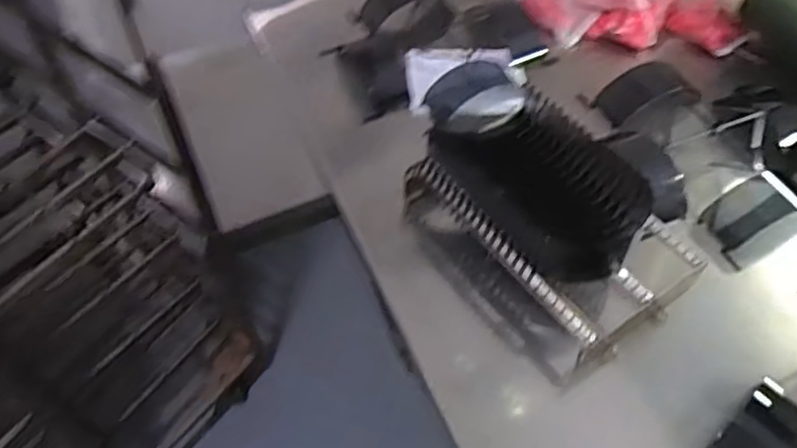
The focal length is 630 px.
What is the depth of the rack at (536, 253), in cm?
74.3
